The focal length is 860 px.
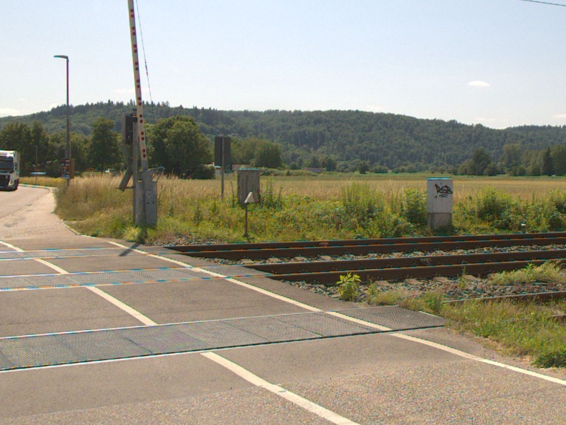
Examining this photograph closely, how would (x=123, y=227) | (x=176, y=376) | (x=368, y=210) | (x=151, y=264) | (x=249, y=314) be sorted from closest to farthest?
(x=176, y=376) → (x=249, y=314) → (x=151, y=264) → (x=123, y=227) → (x=368, y=210)

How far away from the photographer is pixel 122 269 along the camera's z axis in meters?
14.1

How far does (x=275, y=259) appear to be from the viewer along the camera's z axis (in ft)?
57.6

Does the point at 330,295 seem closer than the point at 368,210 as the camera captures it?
Yes

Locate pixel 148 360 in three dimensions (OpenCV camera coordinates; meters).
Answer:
(-1.19, 1.25, 7.70)

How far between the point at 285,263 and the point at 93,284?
13.0 feet

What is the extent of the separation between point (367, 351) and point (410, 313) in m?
2.37

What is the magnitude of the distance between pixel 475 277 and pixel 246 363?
8.02 m

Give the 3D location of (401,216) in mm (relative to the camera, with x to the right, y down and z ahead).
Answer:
(3617, 126, 25848)

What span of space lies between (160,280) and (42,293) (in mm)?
1850

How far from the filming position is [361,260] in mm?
15789

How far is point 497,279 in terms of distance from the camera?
527 inches

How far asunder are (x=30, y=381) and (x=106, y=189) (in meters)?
25.4

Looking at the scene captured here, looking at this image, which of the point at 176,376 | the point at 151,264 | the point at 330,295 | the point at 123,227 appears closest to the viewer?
the point at 176,376

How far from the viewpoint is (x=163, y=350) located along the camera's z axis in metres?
8.15

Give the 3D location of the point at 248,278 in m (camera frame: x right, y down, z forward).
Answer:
(-0.51, 0.95, 12.91)

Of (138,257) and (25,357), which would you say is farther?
(138,257)

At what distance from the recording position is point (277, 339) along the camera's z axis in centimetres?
855

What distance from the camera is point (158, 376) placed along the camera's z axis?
7.29 m

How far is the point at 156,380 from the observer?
6.94 m

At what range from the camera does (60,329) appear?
30.0ft

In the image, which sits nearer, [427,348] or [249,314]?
[427,348]

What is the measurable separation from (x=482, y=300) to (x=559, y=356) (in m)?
3.34
